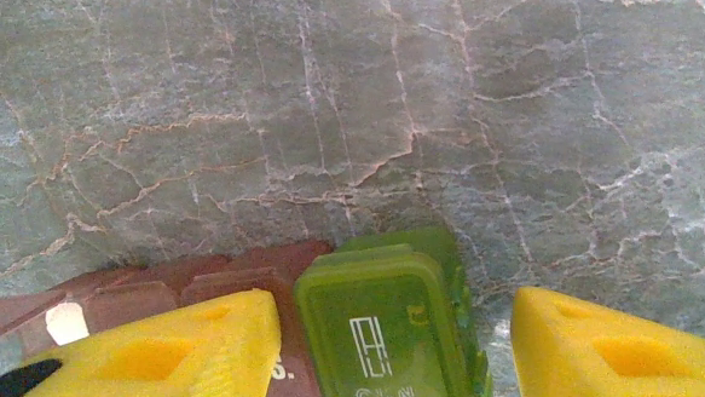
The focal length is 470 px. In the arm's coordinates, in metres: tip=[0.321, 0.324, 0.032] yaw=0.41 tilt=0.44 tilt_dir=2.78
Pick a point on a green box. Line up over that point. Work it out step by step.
Green box: pixel (382, 301)
Where the gripper would land: (393, 309)
Offset right in the picture ≈ 0.001 m
Offset up in the picture ≈ 0.007 m
Picture right, in the arm's axes = (cos(yaw), sin(yaw)) = (cos(0.41), sin(0.41)) = (0.917, 0.399)
Picture up, in the arm's axes = (-sin(yaw), cos(yaw)) = (-0.399, 0.917)
Move = offset right · picture right + offset up · picture up = 0.001 · (0.917, 0.399) + 0.007 · (-0.399, 0.917) = (-0.002, 0.007) m
Goal = tip + move = (0.321, 0.324) + (-0.002, 0.007) = (0.319, 0.331) m
Length of the move = √((-0.002)² + 0.007²) = 0.007 m
Lined up already (within 0.02 m)? 0.007 < 0.02, so yes
